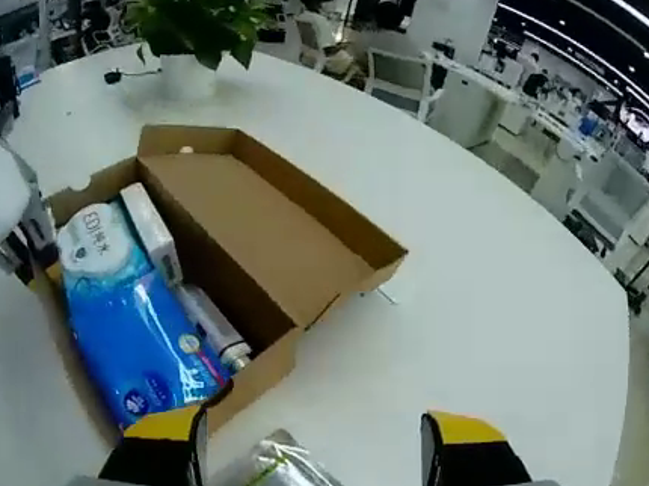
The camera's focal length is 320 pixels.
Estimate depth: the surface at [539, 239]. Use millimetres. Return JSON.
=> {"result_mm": 583}
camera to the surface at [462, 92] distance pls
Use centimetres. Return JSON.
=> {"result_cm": 257.1}
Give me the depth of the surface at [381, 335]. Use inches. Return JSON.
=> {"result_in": 13.1}
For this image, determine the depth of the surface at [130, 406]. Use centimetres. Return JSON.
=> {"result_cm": 16.7}
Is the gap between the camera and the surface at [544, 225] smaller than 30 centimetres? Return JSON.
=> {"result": false}
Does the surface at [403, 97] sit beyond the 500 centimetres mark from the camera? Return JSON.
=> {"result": false}
